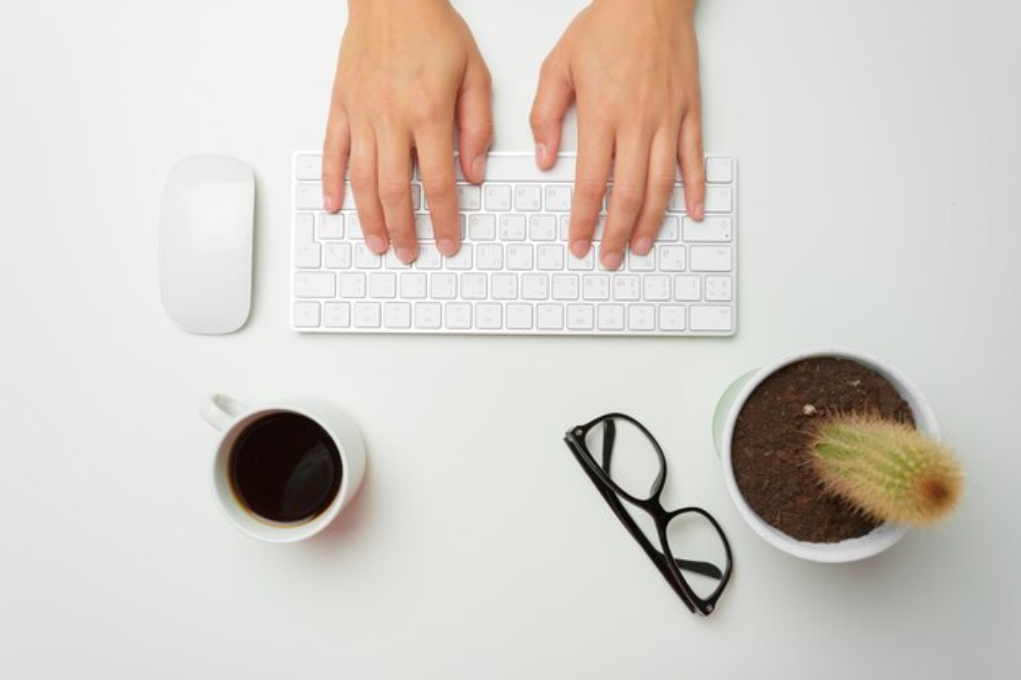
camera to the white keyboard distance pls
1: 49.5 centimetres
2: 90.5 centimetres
1
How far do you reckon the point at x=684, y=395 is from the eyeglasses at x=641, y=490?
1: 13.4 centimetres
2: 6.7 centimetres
2
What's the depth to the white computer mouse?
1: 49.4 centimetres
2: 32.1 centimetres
1
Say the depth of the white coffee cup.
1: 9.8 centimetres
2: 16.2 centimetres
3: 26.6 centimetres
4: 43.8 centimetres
4
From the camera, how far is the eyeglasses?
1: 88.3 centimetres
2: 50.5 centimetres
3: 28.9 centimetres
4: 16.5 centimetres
2
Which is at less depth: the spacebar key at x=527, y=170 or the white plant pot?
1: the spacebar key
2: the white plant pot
2
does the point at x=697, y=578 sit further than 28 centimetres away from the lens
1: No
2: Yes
2
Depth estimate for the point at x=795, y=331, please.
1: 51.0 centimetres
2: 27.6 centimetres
1
